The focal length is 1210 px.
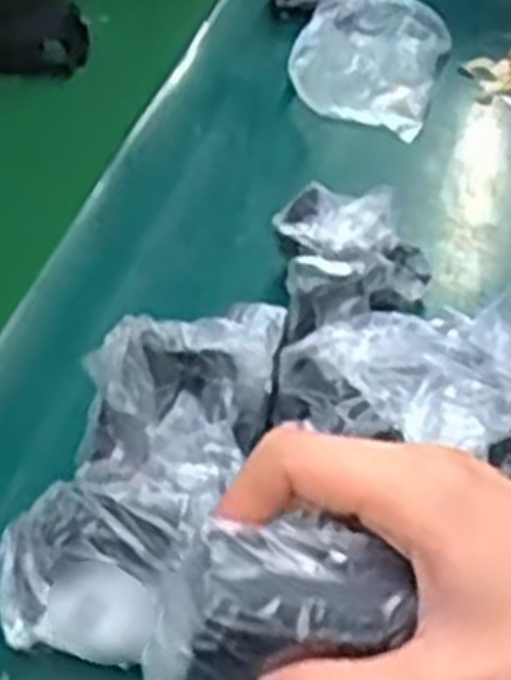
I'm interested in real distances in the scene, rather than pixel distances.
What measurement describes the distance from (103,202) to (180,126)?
109 mm

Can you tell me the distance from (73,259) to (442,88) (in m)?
0.312

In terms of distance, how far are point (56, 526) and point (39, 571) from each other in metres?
0.024

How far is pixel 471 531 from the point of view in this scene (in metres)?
0.314

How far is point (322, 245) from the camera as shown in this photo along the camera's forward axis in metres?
0.620

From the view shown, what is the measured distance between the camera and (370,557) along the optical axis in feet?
1.115

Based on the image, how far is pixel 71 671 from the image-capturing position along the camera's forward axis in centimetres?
44.5

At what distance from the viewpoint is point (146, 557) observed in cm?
45.8

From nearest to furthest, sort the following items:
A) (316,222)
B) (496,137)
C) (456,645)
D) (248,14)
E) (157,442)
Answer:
1. (456,645)
2. (157,442)
3. (316,222)
4. (496,137)
5. (248,14)

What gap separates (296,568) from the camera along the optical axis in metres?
0.332

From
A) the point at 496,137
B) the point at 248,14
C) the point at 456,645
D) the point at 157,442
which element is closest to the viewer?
the point at 456,645

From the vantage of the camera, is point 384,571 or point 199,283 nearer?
point 384,571

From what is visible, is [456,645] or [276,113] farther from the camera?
[276,113]

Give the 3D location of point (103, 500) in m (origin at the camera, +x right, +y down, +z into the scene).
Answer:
(-0.058, 0.062, 0.473)

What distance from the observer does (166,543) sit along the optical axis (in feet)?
1.495

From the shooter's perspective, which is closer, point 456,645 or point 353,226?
point 456,645

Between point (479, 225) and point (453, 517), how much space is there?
0.397 m

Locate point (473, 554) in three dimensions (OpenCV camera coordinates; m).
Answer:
(0.057, 0.056, 0.312)

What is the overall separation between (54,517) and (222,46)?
51.3 cm

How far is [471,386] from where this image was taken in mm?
455

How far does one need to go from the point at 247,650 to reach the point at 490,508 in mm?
78

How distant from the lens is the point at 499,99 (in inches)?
31.75

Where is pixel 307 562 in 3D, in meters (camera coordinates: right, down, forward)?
(0.014, 0.062, 0.334)
